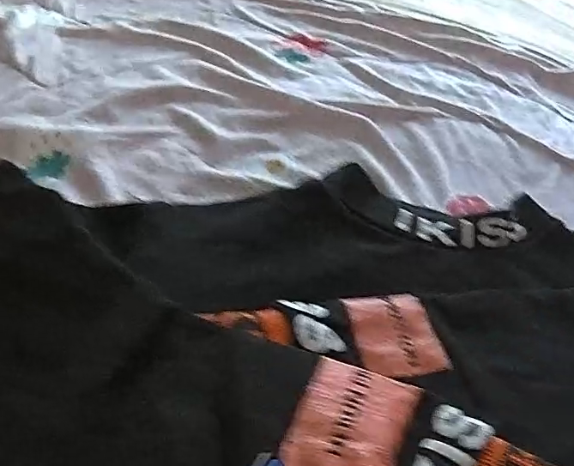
[INFO] farther target (point (254, 82), point (232, 243)): point (254, 82)
[INFO] farther target (point (557, 442), point (142, 58)): point (142, 58)
[INFO] farther target (point (456, 40), point (316, 131)): point (456, 40)
[INFO] estimated depth of point (412, 302): 26 cm
[INFO] 3D distance between point (412, 302) and point (232, 243): 10 cm
